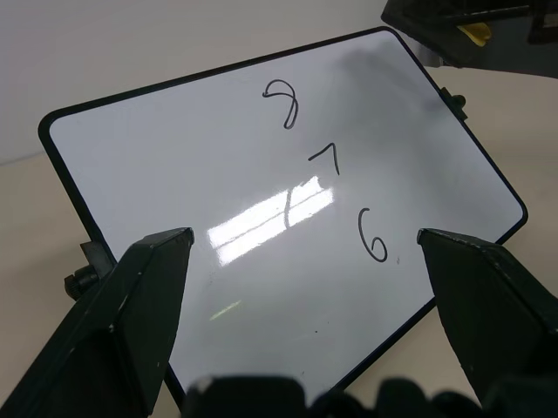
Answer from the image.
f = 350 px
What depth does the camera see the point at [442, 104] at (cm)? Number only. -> 28.3
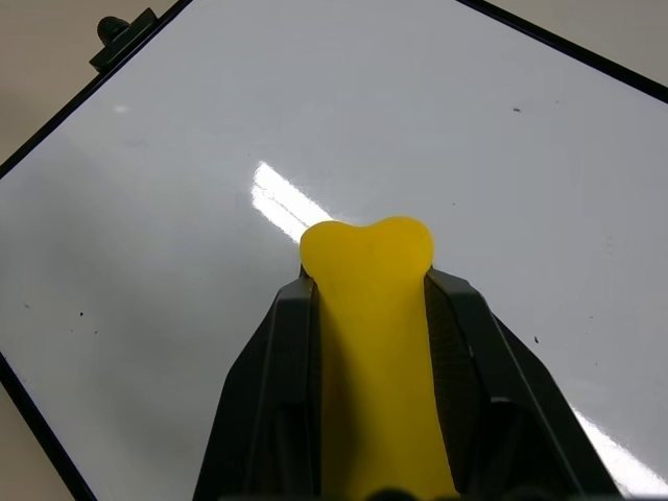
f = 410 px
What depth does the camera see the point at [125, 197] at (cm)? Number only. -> 14.5
